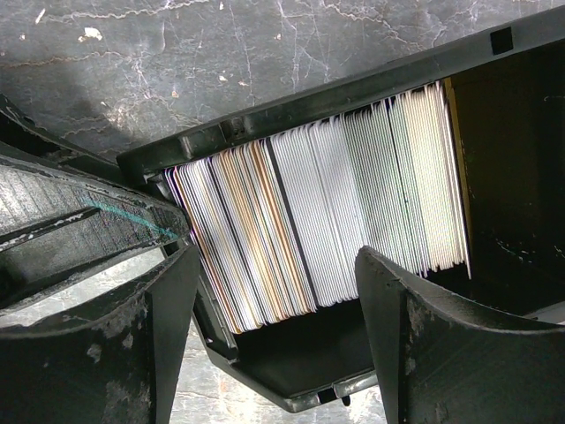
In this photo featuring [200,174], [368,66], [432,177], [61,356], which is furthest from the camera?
[368,66]

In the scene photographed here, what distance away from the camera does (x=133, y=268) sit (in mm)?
200

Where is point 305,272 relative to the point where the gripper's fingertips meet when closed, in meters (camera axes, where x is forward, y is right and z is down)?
(0.014, 0.013, 0.010)

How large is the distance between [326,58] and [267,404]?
0.727 ft

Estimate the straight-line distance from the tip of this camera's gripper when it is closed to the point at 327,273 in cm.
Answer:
3.1

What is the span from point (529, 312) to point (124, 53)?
0.731 ft

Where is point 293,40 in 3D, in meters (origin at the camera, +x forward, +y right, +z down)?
(0.175, 0.006, -0.088)

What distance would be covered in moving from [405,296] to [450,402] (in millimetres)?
27

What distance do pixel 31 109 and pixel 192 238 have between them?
0.361ft

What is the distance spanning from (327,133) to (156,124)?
0.092 meters

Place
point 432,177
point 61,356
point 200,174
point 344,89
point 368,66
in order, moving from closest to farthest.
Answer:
point 61,356, point 344,89, point 200,174, point 432,177, point 368,66

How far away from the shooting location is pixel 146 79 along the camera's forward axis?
17.3cm

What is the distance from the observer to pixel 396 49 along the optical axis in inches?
7.11

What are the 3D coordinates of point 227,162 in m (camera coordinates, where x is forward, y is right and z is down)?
(0.139, -0.022, -0.021)

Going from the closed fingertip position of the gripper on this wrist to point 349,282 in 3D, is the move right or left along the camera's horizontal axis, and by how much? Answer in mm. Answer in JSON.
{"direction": "right", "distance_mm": 36}

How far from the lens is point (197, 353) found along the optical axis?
220 millimetres

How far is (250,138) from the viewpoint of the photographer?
121 mm

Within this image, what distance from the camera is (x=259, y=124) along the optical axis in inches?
4.69

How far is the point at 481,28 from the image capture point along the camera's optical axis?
182 mm

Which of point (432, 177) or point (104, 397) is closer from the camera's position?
point (104, 397)

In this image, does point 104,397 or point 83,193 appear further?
point 83,193

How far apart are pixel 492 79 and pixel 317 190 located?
3.44 inches

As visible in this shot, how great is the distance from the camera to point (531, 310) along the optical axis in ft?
0.493

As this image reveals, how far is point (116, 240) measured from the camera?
0.139 m

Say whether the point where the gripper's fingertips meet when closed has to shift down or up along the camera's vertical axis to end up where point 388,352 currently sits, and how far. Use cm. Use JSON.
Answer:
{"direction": "down", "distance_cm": 2.6}

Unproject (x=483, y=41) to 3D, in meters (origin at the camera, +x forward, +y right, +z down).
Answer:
(0.112, 0.066, -0.056)

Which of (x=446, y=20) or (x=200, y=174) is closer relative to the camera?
(x=200, y=174)
